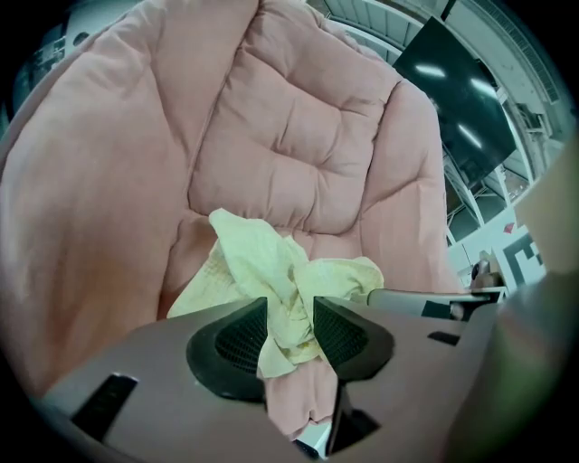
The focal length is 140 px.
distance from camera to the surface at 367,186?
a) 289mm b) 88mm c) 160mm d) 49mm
a)

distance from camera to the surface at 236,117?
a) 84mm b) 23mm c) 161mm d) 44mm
c)

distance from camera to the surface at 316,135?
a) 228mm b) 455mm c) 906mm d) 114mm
a)

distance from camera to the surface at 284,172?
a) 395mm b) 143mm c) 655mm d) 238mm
d)

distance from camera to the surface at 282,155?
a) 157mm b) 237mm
b)

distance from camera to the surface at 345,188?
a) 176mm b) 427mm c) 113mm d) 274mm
d)

